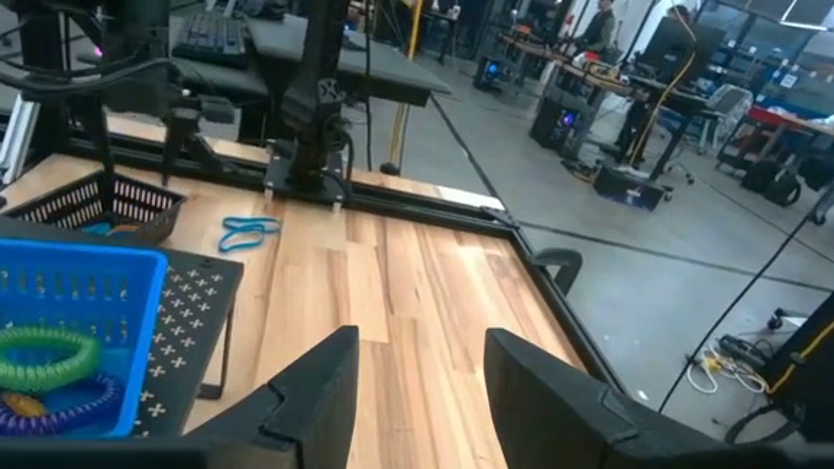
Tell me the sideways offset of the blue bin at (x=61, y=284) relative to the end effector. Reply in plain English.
With respect to the gripper tips, the lateral displacement of the blue bin is 16.8 cm left.
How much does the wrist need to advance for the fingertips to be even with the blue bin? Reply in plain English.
Counting only the direction the gripper points, the blue bin is ahead of the jaw tips by 11.2 cm.
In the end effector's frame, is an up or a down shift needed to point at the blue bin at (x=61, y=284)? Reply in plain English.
To aim directly at the blue bin at (x=61, y=284), the end effector must shift, in its own frame, down.
